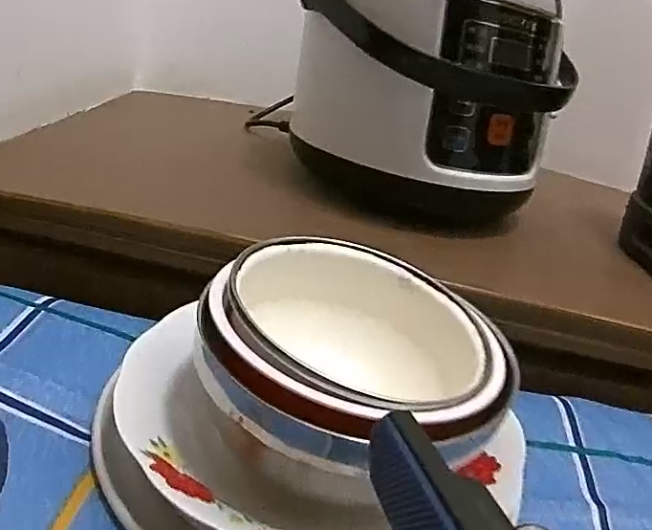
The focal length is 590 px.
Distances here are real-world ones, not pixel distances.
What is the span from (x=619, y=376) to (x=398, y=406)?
0.268m

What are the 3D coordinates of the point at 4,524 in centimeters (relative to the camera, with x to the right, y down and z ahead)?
(-11.6, 10.0, 18.1)

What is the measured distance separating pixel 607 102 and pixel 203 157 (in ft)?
1.699

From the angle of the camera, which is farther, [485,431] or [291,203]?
[291,203]

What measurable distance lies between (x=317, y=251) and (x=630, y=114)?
611mm

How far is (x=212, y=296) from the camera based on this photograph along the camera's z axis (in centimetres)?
20.7

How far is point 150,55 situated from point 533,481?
647 millimetres

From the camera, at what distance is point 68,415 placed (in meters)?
0.243

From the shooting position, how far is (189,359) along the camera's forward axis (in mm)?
260

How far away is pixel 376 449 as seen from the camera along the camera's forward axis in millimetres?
117

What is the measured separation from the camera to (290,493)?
7.74 inches

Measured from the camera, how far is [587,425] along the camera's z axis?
31.8 cm

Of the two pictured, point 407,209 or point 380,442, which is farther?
point 407,209

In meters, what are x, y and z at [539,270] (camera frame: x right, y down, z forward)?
(0.153, 0.004, 0.400)

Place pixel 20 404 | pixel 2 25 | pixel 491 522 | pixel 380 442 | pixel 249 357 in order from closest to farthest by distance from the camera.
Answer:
pixel 491 522
pixel 380 442
pixel 249 357
pixel 20 404
pixel 2 25

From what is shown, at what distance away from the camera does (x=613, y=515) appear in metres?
0.255

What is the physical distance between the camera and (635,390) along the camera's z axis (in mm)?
370

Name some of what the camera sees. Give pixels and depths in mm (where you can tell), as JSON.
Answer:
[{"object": "stacked bowls", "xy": [357, 360]}, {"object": "rice cooker", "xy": [433, 82], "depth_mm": 364}]
